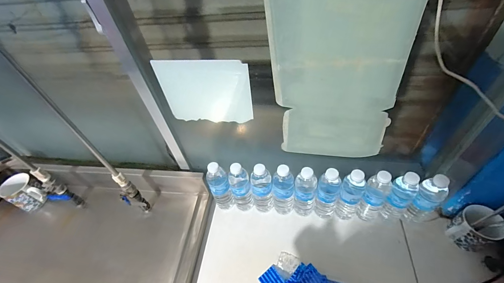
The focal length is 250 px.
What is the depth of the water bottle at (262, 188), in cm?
73.3
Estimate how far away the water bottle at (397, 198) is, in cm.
66.6
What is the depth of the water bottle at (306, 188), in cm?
71.1
